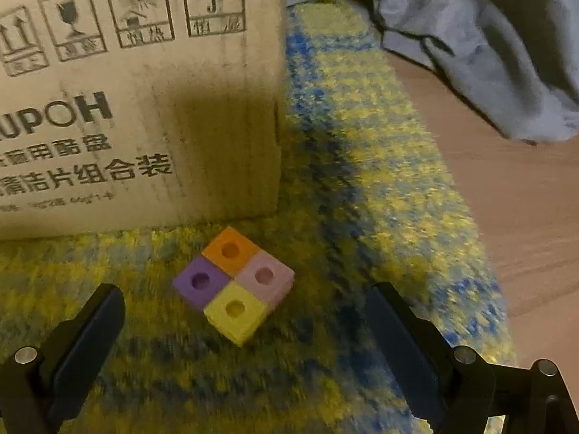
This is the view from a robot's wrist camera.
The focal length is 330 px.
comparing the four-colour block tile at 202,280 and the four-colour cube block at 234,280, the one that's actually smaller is the four-colour block tile.
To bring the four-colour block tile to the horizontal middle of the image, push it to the right.
